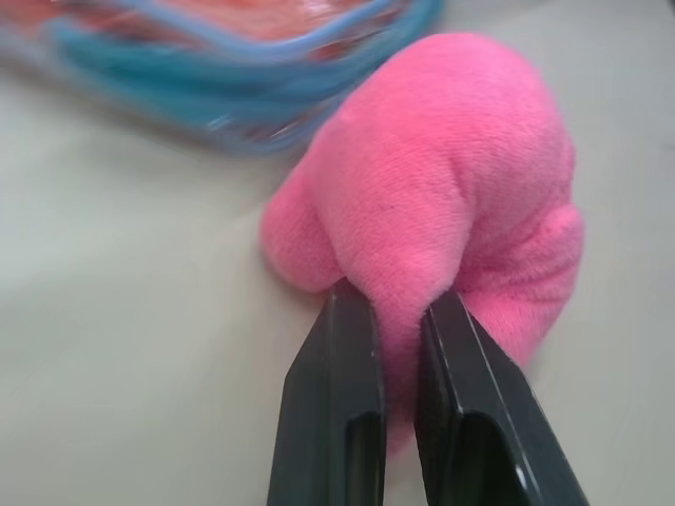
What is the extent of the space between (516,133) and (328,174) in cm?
3.9

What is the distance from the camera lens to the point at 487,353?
0.07 meters

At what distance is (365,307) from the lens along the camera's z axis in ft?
0.24

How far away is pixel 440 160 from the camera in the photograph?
0.253 ft

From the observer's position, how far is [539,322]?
4.04 inches

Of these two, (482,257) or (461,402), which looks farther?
(482,257)

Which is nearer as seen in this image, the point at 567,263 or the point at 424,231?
the point at 424,231

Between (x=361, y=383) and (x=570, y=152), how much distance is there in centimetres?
7.3

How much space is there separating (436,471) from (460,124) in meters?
0.06

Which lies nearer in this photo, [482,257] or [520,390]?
[520,390]

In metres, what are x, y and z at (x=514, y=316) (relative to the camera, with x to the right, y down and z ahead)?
(0.043, 0.015, 0.101)

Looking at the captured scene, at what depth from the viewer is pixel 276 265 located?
0.355 feet

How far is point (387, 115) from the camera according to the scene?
0.278ft

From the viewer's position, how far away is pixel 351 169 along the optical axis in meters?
0.09

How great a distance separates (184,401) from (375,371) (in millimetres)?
52

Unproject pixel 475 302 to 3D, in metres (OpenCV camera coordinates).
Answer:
(0.034, 0.012, 0.103)

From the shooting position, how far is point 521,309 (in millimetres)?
101

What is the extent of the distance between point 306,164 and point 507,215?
0.05 m

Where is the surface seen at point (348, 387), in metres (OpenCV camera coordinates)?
(0.002, 0.019, 0.060)

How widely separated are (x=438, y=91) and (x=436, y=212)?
0.03 m

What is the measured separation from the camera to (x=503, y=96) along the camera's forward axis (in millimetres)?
82
